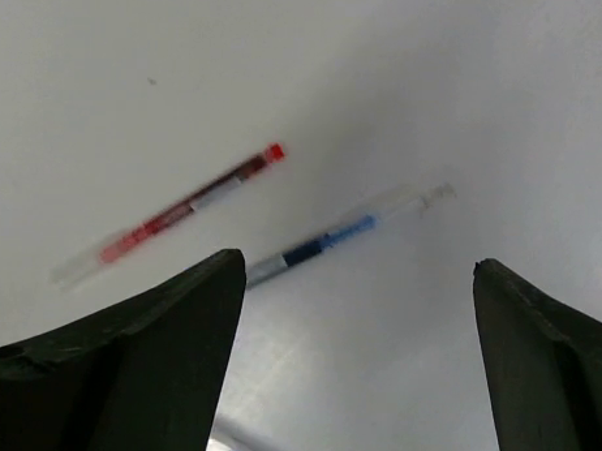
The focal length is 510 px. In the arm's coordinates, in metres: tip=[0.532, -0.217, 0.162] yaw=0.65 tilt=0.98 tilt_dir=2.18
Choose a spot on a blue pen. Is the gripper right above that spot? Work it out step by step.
Blue pen: at (364, 223)
Spot straight below the gripper: (348, 263)
Error right in the image ≈ 0.008 m
Error up in the image ≈ 0.023 m
Image right, in the arm's axes = (cos(yaw), sin(yaw)) = (cos(0.65), sin(0.65)) = (0.796, 0.605)
Image up, in the arm's axes = (-sin(yaw), cos(yaw)) = (-0.605, 0.796)
Move = error right · image right + error up · image up = 0.008 · (0.796, 0.605) + 0.023 · (-0.605, 0.796) = (-0.008, 0.023) m
Goal = tip + move = (0.532, -0.217) + (-0.008, 0.023) = (0.524, -0.194) m
Length of the move = √((-0.008)² + 0.023²) = 0.024 m
Lined up (within 0.02 m)? 0.024 ≥ 0.02, so no
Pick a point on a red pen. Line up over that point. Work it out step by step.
Red pen: at (123, 243)
Spot straight below the gripper: (348, 263)
Error right in the image ≈ -0.125 m
Error up in the image ≈ 0.009 m
Image right, in the arm's axes = (cos(yaw), sin(yaw)) = (cos(0.65), sin(0.65)) = (0.796, 0.605)
Image up, in the arm's axes = (-sin(yaw), cos(yaw)) = (-0.605, 0.796)
Move = error right · image right + error up · image up = -0.125 · (0.796, 0.605) + 0.009 · (-0.605, 0.796) = (-0.105, -0.068) m
Goal = tip + move = (0.532, -0.217) + (-0.105, -0.068) = (0.427, -0.285) m
Length of the move = √((-0.105)² + (-0.068)²) = 0.125 m
Already lined up (within 0.02 m)? 0.125 ≥ 0.02, so no
